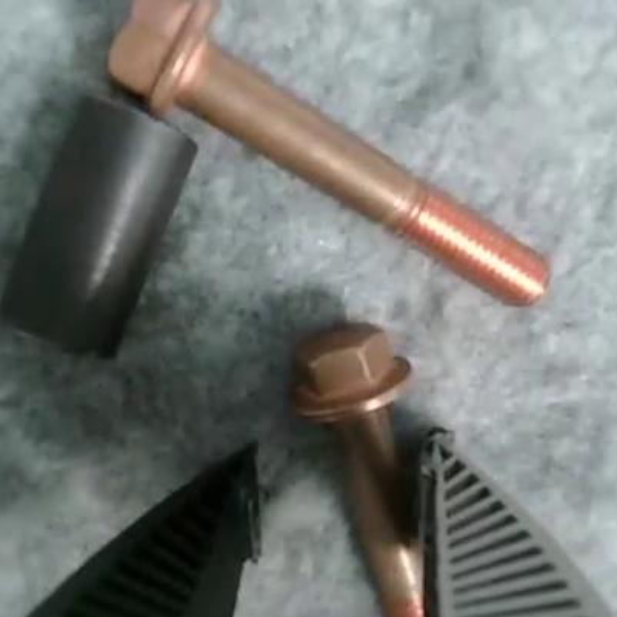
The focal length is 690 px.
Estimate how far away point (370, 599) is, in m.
0.125
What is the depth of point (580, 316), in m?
0.120
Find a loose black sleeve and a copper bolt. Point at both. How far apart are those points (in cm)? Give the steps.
Loose black sleeve: pixel (99, 226), depth ≈ 9.6 cm
Copper bolt: pixel (370, 462), depth ≈ 11.3 cm
Offset across the image ≈ 5.2 cm
Depth offset = 11.3 − 9.6 = 1.7 cm
Straight-line distance = √(offset across the image² + depth offset²) = √(5.2² + 1.7²) = 5.5 cm
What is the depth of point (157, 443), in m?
0.115
